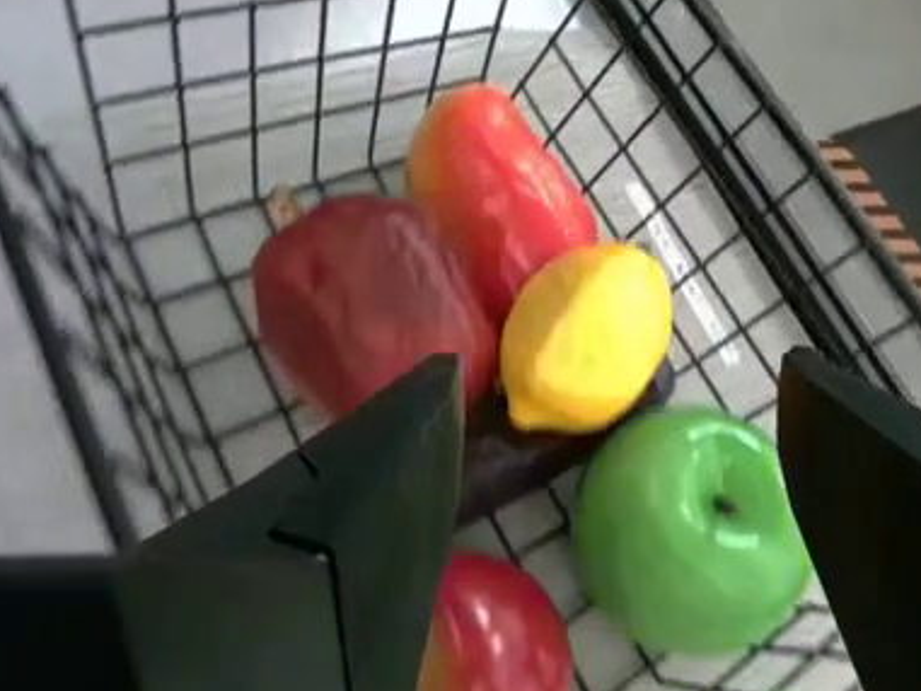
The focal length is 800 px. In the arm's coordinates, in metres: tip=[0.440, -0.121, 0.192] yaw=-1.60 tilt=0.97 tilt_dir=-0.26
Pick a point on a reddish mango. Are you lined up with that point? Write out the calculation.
Reddish mango: at (499, 189)
Going straight down, the gripper lands at: (414, 614)
Offset right in the image ≈ 0.006 m
Offset up in the image ≈ 0.132 m
Image right, in the arm's axes = (cos(yaw), sin(yaw)) = (cos(-1.60), sin(-1.60)) = (-0.029, -1.000)
Image up, in the arm's axes = (-sin(yaw), cos(yaw)) = (1.000, -0.029)
Move = offset right * image right + offset up * image up = 0.006 * (-0.029, -1.000) + 0.132 * (1.000, -0.029) = (0.132, -0.010) m
Goal = tip + move = (0.440, -0.121) + (0.132, -0.010) = (0.572, -0.131) m
Length of the move = sqrt(0.132^2 + (-0.010)^2) = 0.132 m
Lined up (within 0.02 m)? 0.132 >= 0.02, so no
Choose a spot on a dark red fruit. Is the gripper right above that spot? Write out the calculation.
Dark red fruit: at (363, 303)
Going straight down, the gripper lands at: (414, 614)
Offset right in the image ≈ -0.034 m
Offset up in the image ≈ 0.077 m
Image right, in the arm's axes = (cos(yaw), sin(yaw)) = (cos(-1.60), sin(-1.60)) = (-0.029, -1.000)
Image up, in the arm's axes = (-sin(yaw), cos(yaw)) = (1.000, -0.029)
Move = offset right * image right + offset up * image up = -0.034 * (-0.029, -1.000) + 0.077 * (1.000, -0.029) = (0.078, 0.032) m
Goal = tip + move = (0.440, -0.121) + (0.078, 0.032) = (0.518, -0.089) m
Length of the move = sqrt(0.078^2 + 0.032^2) = 0.084 m
Lined up (within 0.02 m)? 0.084 >= 0.02, so no
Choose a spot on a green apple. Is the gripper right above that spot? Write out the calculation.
Green apple: at (694, 532)
Going straight down, the gripper lands at: (414, 614)
Offset right in the image ≈ 0.072 m
Offset up in the image ≈ 0.017 m
Image right, in the arm's axes = (cos(yaw), sin(yaw)) = (cos(-1.60), sin(-1.60)) = (-0.029, -1.000)
Image up, in the arm's axes = (-sin(yaw), cos(yaw)) = (1.000, -0.029)
Move = offset right * image right + offset up * image up = 0.072 * (-0.029, -1.000) + 0.017 * (1.000, -0.029) = (0.015, -0.072) m
Goal = tip + move = (0.440, -0.121) + (0.015, -0.072) = (0.455, -0.193) m
Length of the move = sqrt(0.015^2 + (-0.072)^2) = 0.074 m
Lined up (within 0.02 m)? 0.074 >= 0.02, so no
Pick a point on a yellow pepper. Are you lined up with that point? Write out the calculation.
Yellow pepper: at (586, 334)
Going straight down, the gripper lands at: (414, 614)
Offset right in the image ≈ 0.033 m
Offset up in the image ≈ 0.071 m
Image right, in the arm's axes = (cos(yaw), sin(yaw)) = (cos(-1.60), sin(-1.60)) = (-0.029, -1.000)
Image up, in the arm's axes = (-sin(yaw), cos(yaw)) = (1.000, -0.029)
Move = offset right * image right + offset up * image up = 0.033 * (-0.029, -1.000) + 0.071 * (1.000, -0.029) = (0.070, -0.035) m
Goal = tip + move = (0.440, -0.121) + (0.070, -0.035) = (0.510, -0.156) m
Length of the move = sqrt(0.070^2 + (-0.035)^2) = 0.078 m
Lined up (within 0.02 m)? 0.078 >= 0.02, so no
